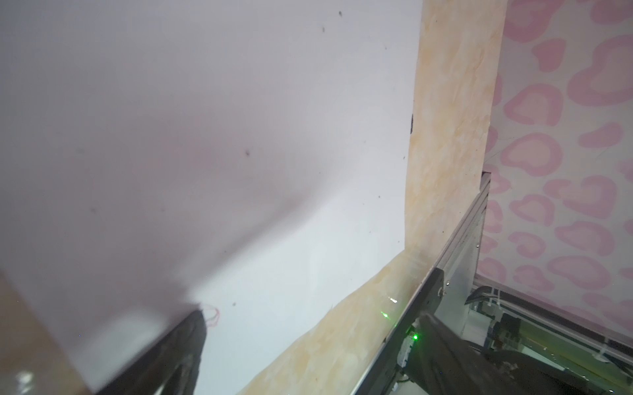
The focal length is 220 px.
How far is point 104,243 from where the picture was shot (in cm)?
6.6

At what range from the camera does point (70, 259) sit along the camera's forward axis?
0.061 m

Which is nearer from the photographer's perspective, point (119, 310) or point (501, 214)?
point (119, 310)

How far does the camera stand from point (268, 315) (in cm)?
11.7

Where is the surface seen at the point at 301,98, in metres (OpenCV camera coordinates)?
(-0.004, -0.040, 0.096)

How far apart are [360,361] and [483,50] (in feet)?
1.062

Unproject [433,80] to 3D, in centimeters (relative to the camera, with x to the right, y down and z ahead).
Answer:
(9.8, -8.7, 17.6)

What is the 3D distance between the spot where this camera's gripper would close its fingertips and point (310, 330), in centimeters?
6.2

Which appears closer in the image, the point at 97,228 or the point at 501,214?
the point at 97,228

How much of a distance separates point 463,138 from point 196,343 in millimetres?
305

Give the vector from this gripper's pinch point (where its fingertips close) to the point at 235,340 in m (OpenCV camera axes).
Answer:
(-0.035, 0.013, 0.012)

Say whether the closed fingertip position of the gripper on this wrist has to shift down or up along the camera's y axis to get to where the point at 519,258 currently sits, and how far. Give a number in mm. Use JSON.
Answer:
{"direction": "down", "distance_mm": 68}

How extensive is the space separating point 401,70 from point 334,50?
62mm

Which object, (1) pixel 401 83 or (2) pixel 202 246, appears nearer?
(2) pixel 202 246

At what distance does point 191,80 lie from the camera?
0.069 m

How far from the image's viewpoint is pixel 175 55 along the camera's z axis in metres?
0.065

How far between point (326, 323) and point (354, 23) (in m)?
0.170

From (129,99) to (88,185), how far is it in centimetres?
2.5

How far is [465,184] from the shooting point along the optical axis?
0.310m

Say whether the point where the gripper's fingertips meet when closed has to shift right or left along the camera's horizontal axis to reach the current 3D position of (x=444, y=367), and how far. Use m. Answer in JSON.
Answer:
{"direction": "right", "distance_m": 0.047}

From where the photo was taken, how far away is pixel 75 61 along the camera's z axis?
52 mm

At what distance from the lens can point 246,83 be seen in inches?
3.12

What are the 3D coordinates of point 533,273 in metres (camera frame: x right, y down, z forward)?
(0.462, 0.146, 0.457)

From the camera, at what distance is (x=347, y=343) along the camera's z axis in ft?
0.618

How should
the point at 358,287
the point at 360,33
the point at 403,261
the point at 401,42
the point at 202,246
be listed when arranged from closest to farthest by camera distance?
the point at 202,246 → the point at 360,33 → the point at 401,42 → the point at 358,287 → the point at 403,261

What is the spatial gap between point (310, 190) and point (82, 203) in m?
0.082

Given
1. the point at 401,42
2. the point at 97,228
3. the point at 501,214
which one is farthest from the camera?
the point at 501,214
